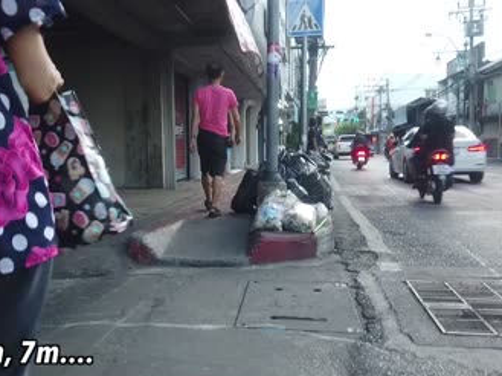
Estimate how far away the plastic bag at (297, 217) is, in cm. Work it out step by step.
Edge pixels: (282, 218), (316, 218)
True size ≈ 30.3 cm
Apparent size = 316 − 282 = 34 px
Focal length ≈ 640 px
Depth = focal length × true size ÷ apparent size = 640 × 30.3 ÷ 34 = 570.4 cm
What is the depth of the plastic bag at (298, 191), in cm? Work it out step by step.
Edge pixels: (287, 179), (307, 199)
True size ≈ 33.4 cm
Apparent size = √((307 − 287)² + (199 − 179)²) = 28 px
Depth = focal length × true size ÷ apparent size = 640 × 33.4 ÷ 28 = 763.4 cm
